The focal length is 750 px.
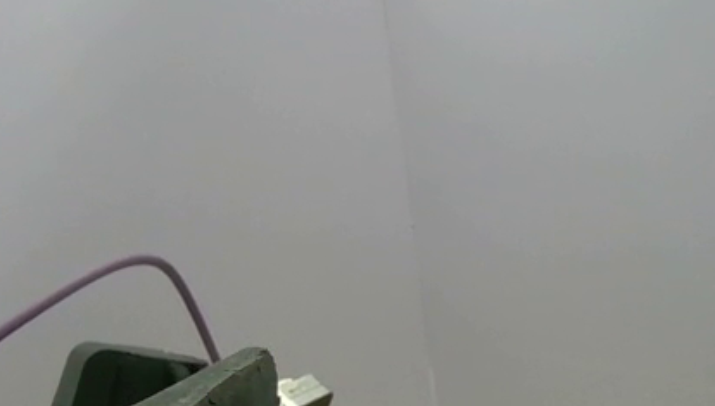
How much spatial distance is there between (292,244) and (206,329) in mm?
134

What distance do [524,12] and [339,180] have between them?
282mm

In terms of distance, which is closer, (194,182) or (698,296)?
(698,296)

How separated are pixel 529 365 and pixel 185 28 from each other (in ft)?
1.634

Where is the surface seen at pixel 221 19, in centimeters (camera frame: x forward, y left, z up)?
(81.6, 13.1, 18.3)

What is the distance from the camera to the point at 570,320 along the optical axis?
0.756m

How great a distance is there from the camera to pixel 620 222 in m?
0.689

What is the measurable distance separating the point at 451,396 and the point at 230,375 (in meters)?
0.836

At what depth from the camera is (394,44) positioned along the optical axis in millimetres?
922

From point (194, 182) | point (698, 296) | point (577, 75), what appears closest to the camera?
point (698, 296)

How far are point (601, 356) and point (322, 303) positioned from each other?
322 mm

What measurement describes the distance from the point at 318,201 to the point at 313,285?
95mm

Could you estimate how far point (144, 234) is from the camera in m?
0.765

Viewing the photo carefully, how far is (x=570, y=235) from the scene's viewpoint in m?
0.742

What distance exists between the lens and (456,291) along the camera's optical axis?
2.932 ft

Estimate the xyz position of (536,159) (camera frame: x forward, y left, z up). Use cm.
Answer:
(76.8, -18.6, 4.5)

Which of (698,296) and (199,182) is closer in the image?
(698,296)

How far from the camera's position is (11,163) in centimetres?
70.6

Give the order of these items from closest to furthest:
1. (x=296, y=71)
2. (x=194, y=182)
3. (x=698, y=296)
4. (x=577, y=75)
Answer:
(x=698, y=296) → (x=577, y=75) → (x=194, y=182) → (x=296, y=71)

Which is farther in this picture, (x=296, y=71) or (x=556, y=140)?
(x=296, y=71)

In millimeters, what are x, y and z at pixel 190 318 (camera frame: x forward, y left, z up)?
(782, 162, -117)

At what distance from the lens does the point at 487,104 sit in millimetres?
814

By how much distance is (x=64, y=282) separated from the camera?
28.55 inches
